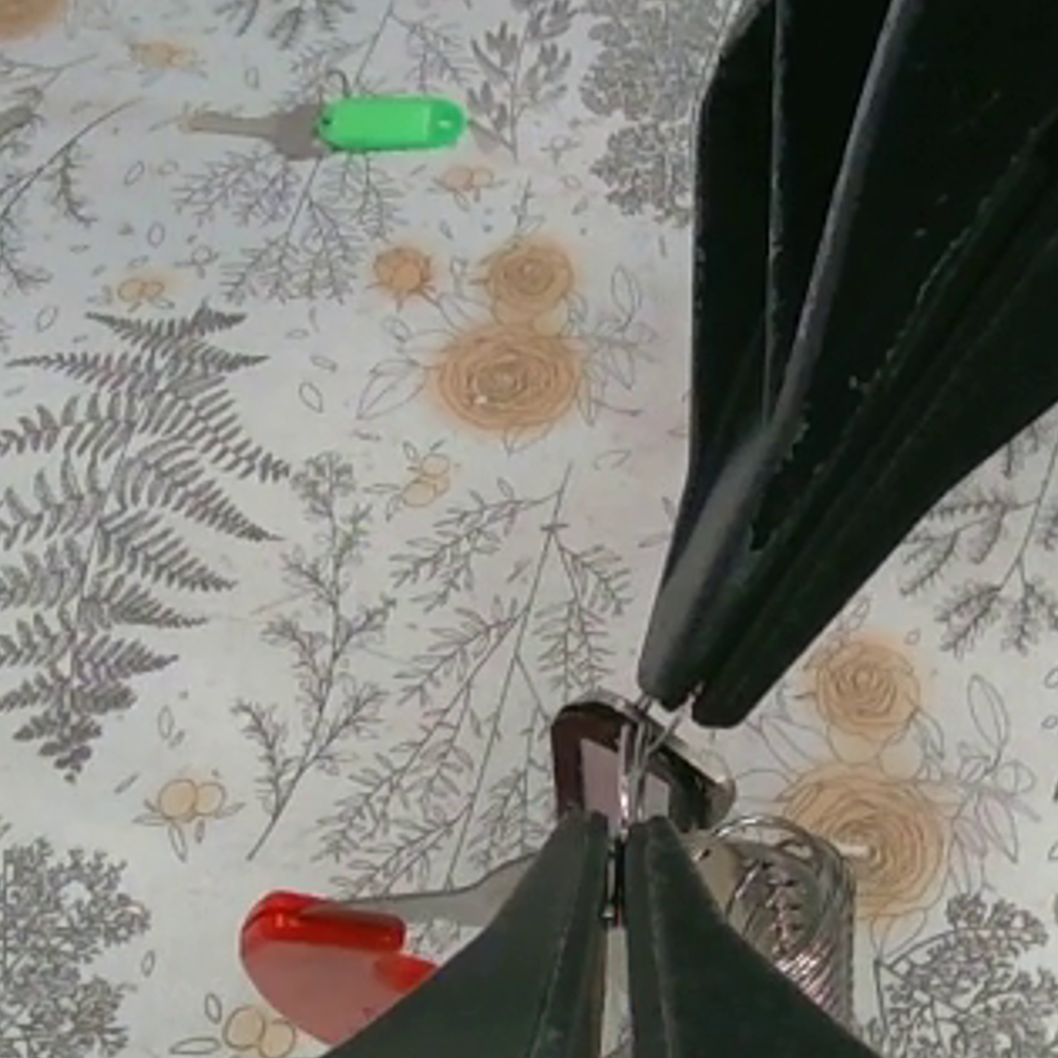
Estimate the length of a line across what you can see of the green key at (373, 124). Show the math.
Actual size: about 4.8 cm
Edge pixels: (320, 124), (465, 124)
Apparent size = 465 - 320 = 145 px
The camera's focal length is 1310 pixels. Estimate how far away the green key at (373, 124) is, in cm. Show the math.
Distance from the camera = focal length * actual size / apparent size = 1310 * 4.8 / 145 = 43.4 cm
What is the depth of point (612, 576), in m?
0.345
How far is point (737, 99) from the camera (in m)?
0.155
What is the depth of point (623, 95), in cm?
44.3
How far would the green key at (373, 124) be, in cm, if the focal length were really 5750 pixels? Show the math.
Distance from the camera = focal length * actual size / apparent size = 5750 * 4.8 / 145 = 190.3 cm
